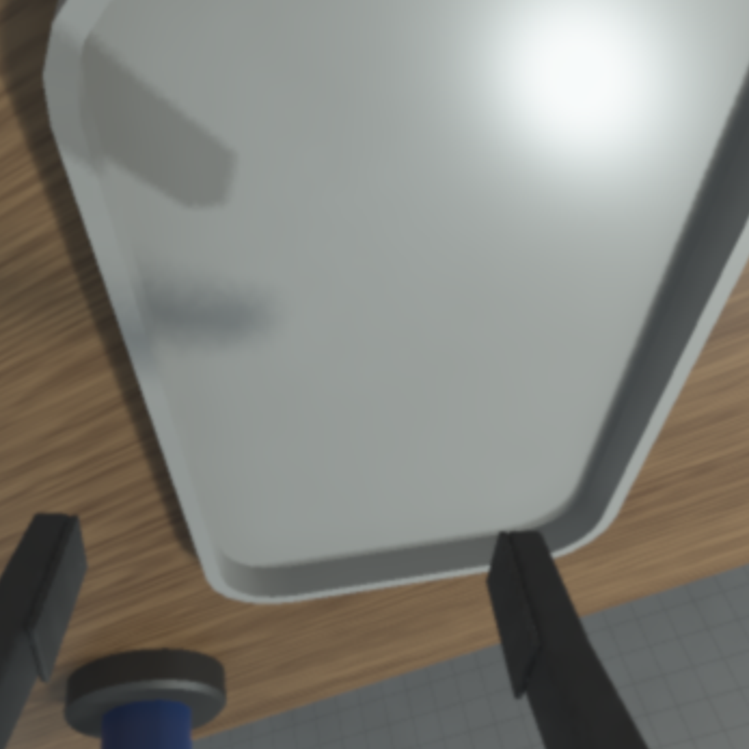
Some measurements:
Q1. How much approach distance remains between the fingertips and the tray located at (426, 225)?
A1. 80 mm.

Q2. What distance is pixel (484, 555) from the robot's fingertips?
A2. 202 mm.

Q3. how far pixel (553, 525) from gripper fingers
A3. 218 mm.

